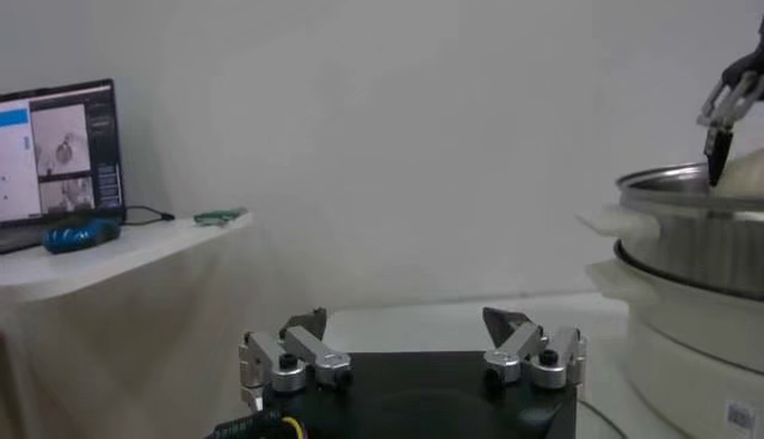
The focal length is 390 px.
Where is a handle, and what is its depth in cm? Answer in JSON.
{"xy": [618, 283], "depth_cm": 36.9}
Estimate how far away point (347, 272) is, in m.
0.737
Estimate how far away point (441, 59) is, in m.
0.645
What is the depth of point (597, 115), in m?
0.623
